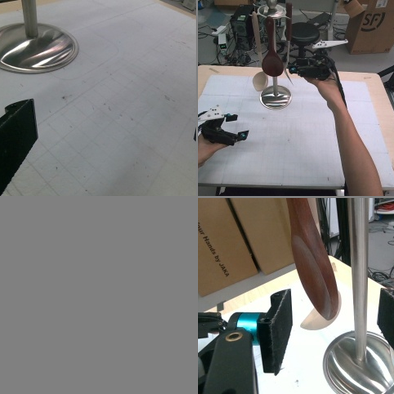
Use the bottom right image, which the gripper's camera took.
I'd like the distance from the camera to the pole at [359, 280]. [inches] 7.9 in.
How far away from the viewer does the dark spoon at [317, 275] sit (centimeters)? 14.9 cm.
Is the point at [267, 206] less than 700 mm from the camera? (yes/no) No.
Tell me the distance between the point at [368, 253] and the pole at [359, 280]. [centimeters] 183.1 cm.
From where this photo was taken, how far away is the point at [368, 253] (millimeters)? 1830 mm.
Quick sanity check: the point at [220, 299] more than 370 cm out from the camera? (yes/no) No.
